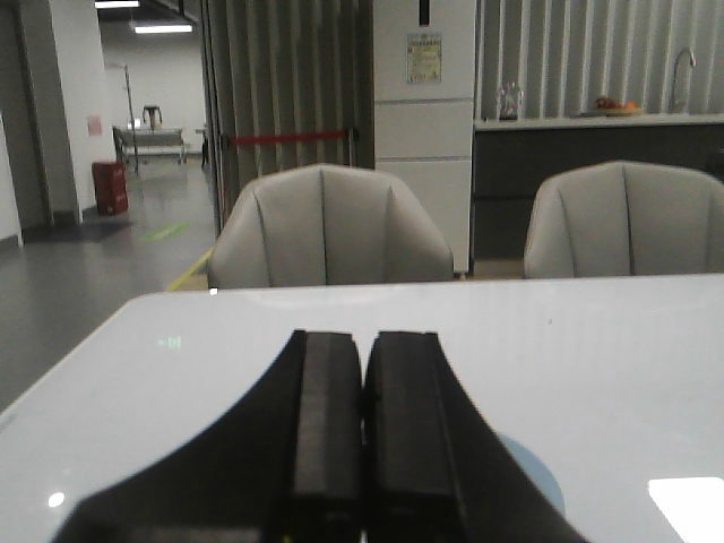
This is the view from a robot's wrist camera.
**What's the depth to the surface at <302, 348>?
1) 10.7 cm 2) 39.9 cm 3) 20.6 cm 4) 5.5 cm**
1)

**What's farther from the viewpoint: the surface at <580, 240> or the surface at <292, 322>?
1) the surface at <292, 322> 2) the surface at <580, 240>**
2)

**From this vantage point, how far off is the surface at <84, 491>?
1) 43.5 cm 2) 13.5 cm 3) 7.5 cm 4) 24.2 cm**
1)

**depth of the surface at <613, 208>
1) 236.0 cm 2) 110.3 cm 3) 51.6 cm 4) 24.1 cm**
2)

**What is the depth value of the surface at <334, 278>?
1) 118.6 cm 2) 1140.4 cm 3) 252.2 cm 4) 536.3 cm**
1)

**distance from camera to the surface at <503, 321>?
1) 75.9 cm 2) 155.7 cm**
1)

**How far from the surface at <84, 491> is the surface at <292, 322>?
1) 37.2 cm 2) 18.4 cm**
1)

